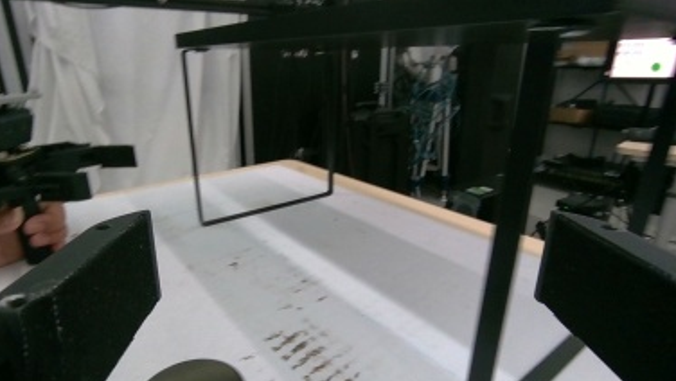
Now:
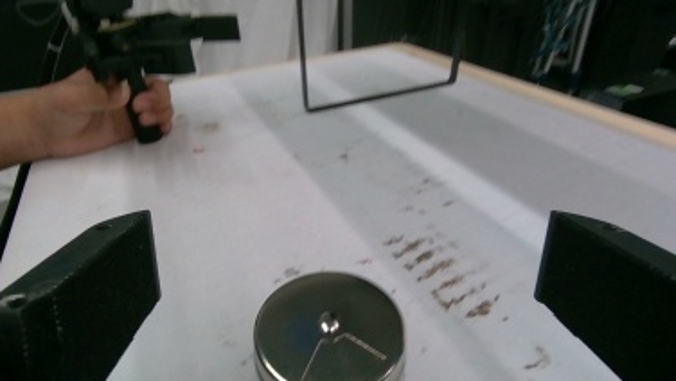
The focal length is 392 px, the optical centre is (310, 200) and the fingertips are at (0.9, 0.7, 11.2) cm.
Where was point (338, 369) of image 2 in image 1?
out of view
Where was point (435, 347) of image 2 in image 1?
out of view
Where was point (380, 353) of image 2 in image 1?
out of view
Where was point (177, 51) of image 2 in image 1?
[74, 181]
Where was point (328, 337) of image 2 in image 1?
out of view
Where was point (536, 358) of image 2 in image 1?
out of view
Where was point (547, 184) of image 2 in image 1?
[400, 275]
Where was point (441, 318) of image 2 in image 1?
out of view
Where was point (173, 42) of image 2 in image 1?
[71, 173]
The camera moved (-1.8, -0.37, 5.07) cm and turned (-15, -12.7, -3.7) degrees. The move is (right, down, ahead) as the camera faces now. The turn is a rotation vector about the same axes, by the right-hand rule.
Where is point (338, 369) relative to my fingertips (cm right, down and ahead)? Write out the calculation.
Same point in image 1: out of view, so can't triangulate
Estimated depth ~ 9.3 cm
Right of the camera = (x - centre x) * depth / focal length = (338 - 310) * 9.3 / 392 = 0.7 cm
Down from the camera = (y - centre y) * depth / focal length = (369 - 200) * 9.3 / 392 = 4.0 cm
Offset = (right, down, depth) - fingertips = (0.7, 4.0, 9.3) - (0.9, 0.7, 11.2) = (-0.2, 3.3, -1.9) cm
Would the fingertips close on that exact spot? no
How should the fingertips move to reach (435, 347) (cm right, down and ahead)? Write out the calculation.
Same point in image 1: out of view, so can't triangulate
Estimated depth ~ 18.4 cm
Right of the camera = (x - centre x) * depth / focal length = (435 - 310) * 18.4 / 392 = 5.9 cm
Down from the camera = (y - centre y) * depth / focal length = (347 - 200) * 18.4 / 392 = 6.9 cm
Offset = (right, down, depth) - fingertips = (5.9, 6.9, 18.4) - (0.9, 0.7, 11.2) = (5.0, 6.2, 7.2) cm
Would the fingertips close on that exact spot? no
